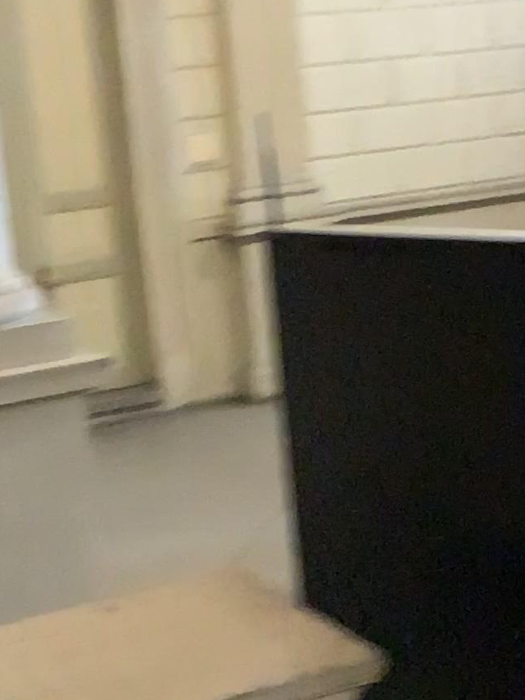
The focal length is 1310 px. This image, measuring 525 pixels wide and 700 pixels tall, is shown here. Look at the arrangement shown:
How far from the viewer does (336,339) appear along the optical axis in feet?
6.97

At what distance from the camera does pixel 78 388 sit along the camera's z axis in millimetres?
4203

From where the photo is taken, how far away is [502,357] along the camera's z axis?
176cm

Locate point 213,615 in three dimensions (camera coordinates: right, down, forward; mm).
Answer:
(-73, 390, 1927)

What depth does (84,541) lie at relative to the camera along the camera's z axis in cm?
436

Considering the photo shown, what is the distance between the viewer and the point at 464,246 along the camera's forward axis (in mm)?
1805

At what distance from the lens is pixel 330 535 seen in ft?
7.32

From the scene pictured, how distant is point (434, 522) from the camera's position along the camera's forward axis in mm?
1959

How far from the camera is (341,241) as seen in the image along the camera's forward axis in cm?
207

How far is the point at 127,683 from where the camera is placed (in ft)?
5.58
